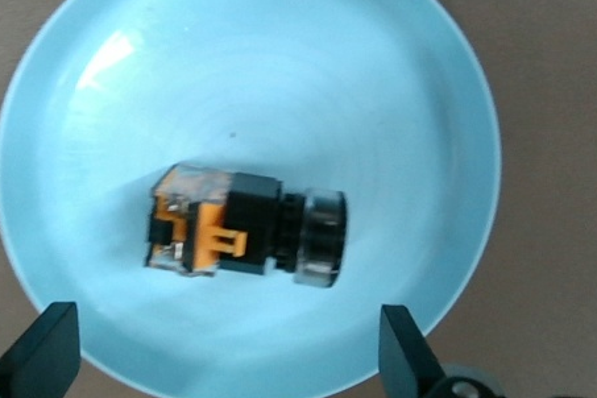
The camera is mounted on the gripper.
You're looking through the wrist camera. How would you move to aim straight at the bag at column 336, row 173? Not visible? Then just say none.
none
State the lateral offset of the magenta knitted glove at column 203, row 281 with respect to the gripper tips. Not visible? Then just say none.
none
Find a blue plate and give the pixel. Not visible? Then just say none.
column 100, row 42
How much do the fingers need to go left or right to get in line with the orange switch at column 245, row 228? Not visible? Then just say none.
Right by 0.2 in
